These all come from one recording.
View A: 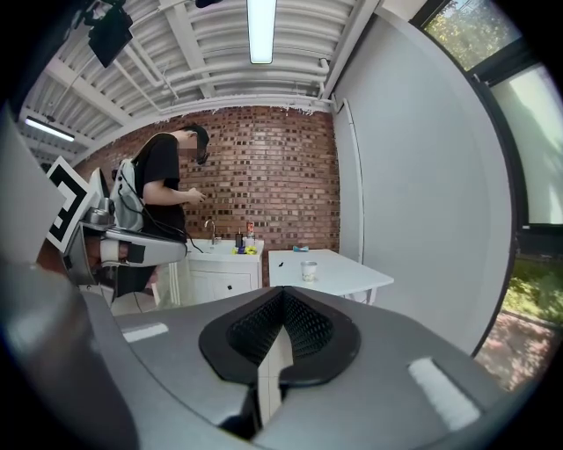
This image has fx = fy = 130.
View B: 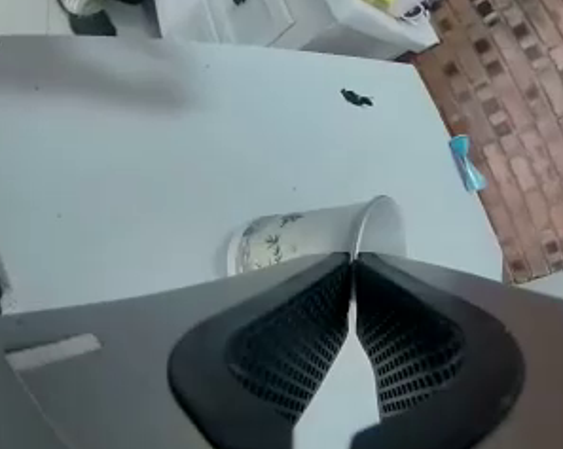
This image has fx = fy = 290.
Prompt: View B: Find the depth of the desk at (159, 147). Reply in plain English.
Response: The camera depth at the desk at (159, 147) is 0.6 ft.

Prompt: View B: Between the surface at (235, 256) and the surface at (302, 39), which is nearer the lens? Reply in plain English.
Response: From the camera's viewpoint, the closer of the surface at (302, 39) and the surface at (235, 256) is the surface at (235, 256).

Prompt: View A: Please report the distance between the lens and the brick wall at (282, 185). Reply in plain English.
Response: In camera coordinates, the brick wall at (282, 185) has a depth of 4.5 ft.

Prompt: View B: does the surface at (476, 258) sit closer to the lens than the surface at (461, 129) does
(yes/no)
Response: yes

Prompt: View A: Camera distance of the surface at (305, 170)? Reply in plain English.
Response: The camera is separated from the surface at (305, 170) by 4.5 ft.

